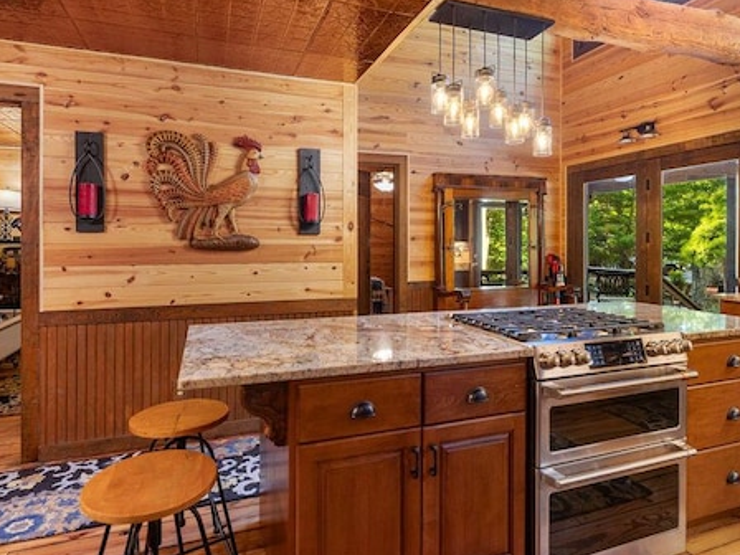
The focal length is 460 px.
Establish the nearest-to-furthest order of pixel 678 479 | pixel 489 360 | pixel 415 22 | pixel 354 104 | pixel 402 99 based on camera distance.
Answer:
pixel 489 360 → pixel 678 479 → pixel 415 22 → pixel 354 104 → pixel 402 99

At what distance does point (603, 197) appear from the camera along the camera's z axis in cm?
524

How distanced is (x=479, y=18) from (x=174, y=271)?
3.35 meters

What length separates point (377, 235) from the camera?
21.5 ft

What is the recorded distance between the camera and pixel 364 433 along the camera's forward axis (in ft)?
5.16

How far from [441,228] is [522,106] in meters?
2.27

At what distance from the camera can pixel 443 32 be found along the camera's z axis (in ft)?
16.7

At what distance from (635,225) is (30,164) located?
5302 millimetres

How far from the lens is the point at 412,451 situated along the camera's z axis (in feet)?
5.35

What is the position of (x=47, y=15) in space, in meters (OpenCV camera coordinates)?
(-1.73, -1.41, 2.42)

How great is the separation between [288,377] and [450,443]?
0.66 meters

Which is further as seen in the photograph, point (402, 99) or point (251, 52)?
point (402, 99)

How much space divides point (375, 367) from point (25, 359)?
252 centimetres

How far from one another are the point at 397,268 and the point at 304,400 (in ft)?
12.0

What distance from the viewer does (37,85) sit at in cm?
282

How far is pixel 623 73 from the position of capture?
4863 mm

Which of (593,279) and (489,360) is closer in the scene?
(489,360)

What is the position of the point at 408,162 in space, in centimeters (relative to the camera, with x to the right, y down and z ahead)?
(42, -125, 497)

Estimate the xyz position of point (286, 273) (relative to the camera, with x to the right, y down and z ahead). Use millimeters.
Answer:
(-617, -36, 3424)

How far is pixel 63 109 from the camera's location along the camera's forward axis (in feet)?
9.44

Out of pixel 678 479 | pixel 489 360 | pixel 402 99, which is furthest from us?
pixel 402 99

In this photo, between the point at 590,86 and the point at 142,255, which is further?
the point at 590,86

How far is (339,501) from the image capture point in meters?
1.55
